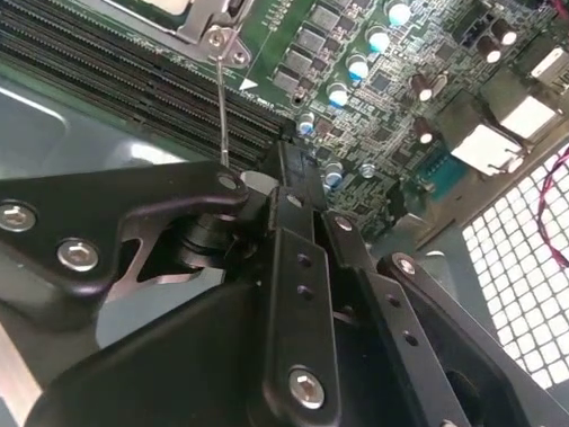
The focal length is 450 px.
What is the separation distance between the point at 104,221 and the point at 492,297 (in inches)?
5.91

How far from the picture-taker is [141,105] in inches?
8.15

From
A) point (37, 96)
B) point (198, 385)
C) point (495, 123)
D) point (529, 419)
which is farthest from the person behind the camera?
point (37, 96)

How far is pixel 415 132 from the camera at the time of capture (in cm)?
21.1

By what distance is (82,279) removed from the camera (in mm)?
65

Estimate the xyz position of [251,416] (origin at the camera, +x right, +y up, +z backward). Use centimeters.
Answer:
(-0.5, -2.8, -6.3)

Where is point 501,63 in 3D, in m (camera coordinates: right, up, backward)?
(0.091, 0.063, -0.187)

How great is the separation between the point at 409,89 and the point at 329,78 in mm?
36

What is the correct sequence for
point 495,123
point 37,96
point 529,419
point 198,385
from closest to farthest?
point 198,385
point 529,419
point 495,123
point 37,96

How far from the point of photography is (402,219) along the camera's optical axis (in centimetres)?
21.8

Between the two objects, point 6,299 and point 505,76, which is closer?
point 6,299

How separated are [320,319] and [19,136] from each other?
17.1 centimetres

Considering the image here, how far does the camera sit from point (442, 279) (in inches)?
7.66

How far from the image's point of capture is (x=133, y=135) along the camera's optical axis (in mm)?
220

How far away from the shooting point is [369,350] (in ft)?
0.285

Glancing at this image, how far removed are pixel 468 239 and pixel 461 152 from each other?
39mm

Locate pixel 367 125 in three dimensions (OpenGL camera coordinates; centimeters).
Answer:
(3.9, 4.2, -21.2)

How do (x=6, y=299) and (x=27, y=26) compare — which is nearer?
(x=6, y=299)

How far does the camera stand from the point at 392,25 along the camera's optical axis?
17.7 centimetres

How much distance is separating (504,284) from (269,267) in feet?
0.396

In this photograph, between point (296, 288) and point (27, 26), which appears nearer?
point (296, 288)

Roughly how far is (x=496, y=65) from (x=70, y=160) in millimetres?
189

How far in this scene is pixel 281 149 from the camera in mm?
151
